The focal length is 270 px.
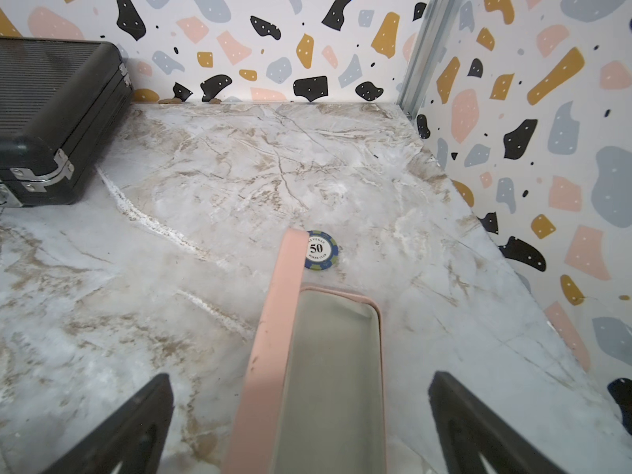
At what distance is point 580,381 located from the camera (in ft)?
0.660

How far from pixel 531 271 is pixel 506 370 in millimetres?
143

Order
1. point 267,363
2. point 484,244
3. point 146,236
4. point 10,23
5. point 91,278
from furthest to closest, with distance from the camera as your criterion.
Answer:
point 10,23, point 484,244, point 146,236, point 91,278, point 267,363

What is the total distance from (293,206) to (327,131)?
0.473 feet

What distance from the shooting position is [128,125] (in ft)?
1.045

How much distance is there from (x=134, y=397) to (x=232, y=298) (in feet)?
0.420

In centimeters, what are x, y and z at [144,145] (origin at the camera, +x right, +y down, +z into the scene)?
(-19.9, -9.9, 29.9)

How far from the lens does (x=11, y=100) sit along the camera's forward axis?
22.3cm

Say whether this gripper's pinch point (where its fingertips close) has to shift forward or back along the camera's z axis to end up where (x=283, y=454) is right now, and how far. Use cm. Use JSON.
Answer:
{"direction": "forward", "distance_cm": 5.8}

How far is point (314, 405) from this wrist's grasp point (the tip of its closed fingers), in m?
0.090

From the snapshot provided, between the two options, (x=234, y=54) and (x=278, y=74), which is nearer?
(x=234, y=54)

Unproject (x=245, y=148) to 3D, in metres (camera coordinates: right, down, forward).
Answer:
(-0.087, -0.101, 0.321)

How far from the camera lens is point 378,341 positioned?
0.650 feet

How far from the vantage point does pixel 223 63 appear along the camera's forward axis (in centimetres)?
37.4

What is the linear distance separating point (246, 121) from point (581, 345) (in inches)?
16.68

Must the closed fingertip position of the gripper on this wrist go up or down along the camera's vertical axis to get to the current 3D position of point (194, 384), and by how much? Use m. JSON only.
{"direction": "down", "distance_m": 0.038}

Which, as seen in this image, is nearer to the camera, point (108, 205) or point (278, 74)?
point (108, 205)

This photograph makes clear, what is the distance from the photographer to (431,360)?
0.645 feet

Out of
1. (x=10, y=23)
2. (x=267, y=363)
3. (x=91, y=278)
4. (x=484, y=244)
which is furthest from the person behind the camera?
(x=10, y=23)

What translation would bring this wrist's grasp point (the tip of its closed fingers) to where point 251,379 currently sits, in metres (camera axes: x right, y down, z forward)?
(-0.021, 0.000, 0.005)

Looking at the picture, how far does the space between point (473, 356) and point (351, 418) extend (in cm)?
10.2

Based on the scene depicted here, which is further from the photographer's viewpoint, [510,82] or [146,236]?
[510,82]

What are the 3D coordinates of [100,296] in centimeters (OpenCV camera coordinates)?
(-16.3, 4.2, 19.3)

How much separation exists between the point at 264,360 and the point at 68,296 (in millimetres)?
185

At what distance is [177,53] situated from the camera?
354mm

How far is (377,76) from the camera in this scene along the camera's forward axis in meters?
0.426

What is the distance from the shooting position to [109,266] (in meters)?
0.208
